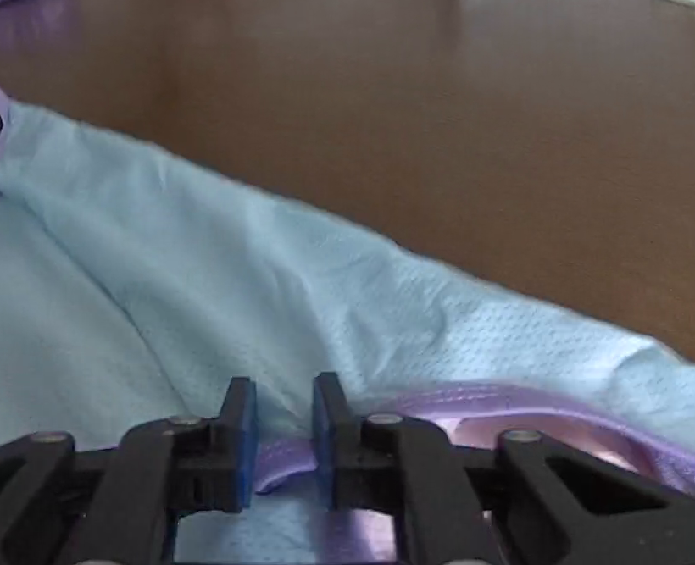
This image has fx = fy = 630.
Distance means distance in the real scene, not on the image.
As the crow flies, the spot at pixel (592, 449) to the spot at pixel (492, 202) is 13.5 centimeters.
The photo places the spot at pixel (379, 448) at a depth of 9.9 centimeters.
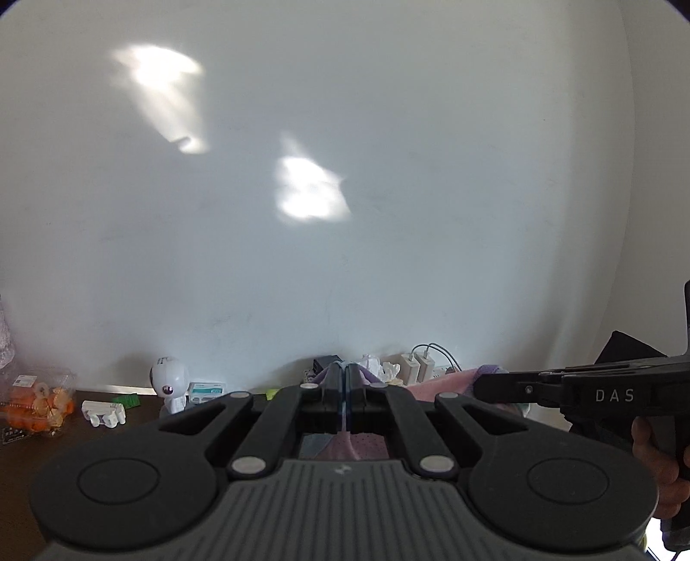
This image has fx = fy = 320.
As the crow flies, the spot at pixel (127, 339) to the spot at pixel (452, 302) is 74.8 centimeters.
The photo places the spot at pixel (452, 302) at a depth of 75.1 centimeters.
